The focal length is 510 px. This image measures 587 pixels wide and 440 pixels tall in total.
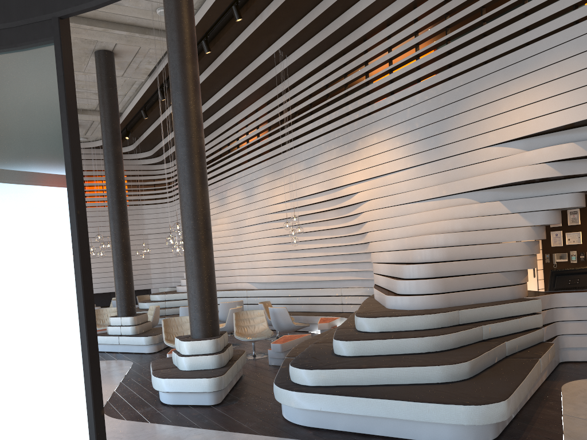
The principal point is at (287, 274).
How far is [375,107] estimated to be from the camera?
8.35 meters

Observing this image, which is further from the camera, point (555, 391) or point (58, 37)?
point (555, 391)

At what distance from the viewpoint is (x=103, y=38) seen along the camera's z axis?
9.50 metres

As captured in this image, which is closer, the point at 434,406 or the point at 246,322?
the point at 434,406

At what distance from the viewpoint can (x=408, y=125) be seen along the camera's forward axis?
7.74 metres

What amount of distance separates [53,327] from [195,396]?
4321 mm

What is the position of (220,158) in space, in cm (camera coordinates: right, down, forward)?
(-187, -322, 1406)

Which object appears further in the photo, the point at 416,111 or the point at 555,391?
the point at 416,111

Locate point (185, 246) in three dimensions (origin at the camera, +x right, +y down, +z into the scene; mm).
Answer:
(-1282, -352, 6342)

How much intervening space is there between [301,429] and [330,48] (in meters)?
7.15

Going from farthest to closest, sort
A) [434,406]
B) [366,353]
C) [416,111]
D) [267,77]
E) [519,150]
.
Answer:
[267,77] → [416,111] → [519,150] → [366,353] → [434,406]

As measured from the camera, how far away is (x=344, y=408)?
4.51 meters

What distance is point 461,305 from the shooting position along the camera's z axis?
6.00 metres

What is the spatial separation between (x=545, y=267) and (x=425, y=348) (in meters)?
5.18

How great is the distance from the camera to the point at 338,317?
1026 centimetres

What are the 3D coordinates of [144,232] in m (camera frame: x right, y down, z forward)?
(-5.14, -1.52, 18.19)

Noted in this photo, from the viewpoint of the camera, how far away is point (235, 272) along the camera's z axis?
13490 millimetres

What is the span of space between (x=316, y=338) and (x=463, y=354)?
9.92ft

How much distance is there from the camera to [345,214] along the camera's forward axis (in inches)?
379

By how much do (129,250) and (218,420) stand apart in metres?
5.89

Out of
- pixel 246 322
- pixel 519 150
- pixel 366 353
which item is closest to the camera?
pixel 366 353

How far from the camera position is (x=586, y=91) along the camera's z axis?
17.9ft

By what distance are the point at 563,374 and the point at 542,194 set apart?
2213 millimetres
